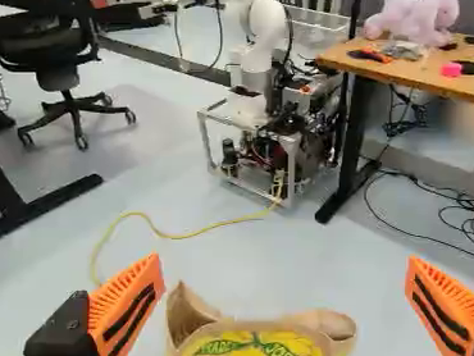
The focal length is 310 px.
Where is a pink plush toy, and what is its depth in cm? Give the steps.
Pixel: (420, 21)
Edges: (383, 8), (457, 19)
Size in the image = √((457 − 383)² + (19 − 8)²) = 75 px
True size ≈ 23.6 cm
Distance = focal length × true size / size in the image = 310 × 23.6 / 75 = 97.5 cm
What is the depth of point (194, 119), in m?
2.110
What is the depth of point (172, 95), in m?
2.423
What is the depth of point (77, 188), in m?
1.500
